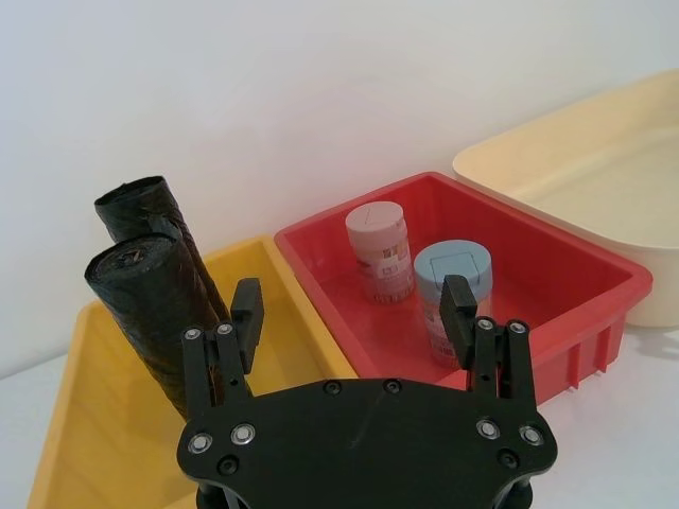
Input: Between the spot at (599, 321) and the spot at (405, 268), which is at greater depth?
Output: spot at (405, 268)
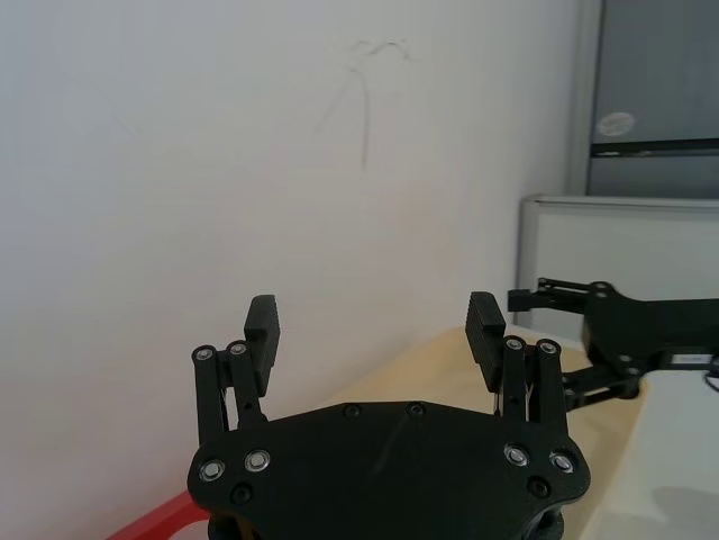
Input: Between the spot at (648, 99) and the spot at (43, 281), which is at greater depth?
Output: spot at (648, 99)
